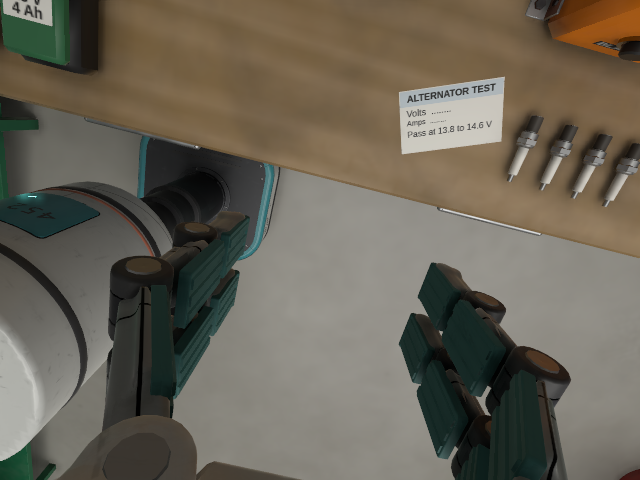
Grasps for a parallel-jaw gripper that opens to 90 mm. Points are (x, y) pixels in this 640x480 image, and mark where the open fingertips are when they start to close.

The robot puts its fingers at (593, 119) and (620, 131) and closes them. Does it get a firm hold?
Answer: No

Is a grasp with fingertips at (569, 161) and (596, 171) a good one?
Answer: Yes

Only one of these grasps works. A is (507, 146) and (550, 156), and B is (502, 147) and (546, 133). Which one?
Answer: B

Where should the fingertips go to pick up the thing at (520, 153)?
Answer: [[504, 143], [532, 153]]

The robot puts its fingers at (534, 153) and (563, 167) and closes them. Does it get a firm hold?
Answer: Yes

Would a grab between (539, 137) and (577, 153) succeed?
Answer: Yes

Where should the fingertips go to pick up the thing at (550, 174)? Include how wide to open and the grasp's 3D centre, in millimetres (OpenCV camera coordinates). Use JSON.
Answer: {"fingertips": [[536, 157], [571, 155]], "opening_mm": 43, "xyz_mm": [301, -107, 428]}

